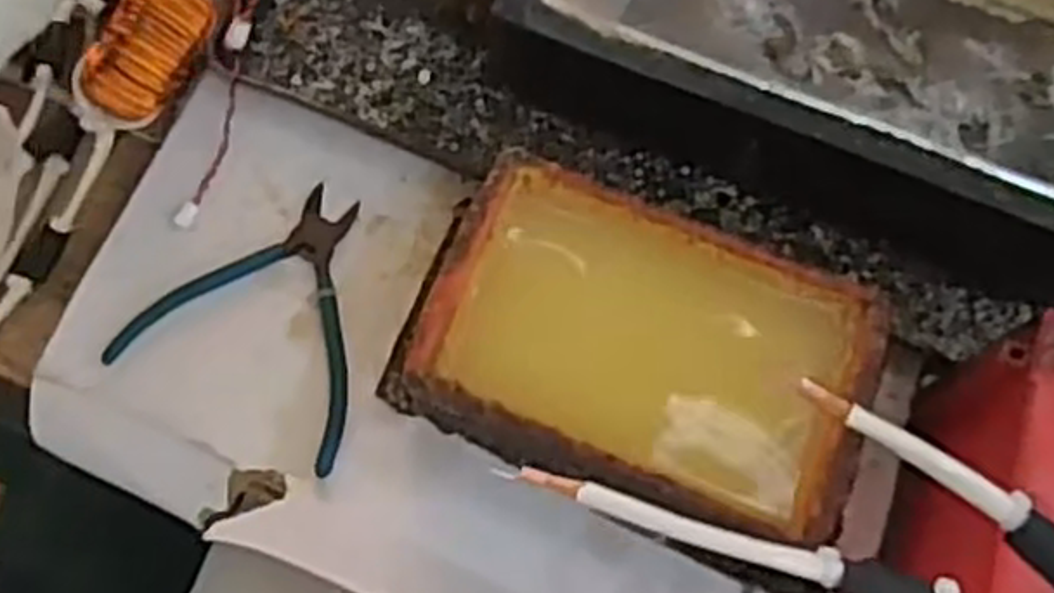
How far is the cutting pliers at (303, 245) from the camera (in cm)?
62.1
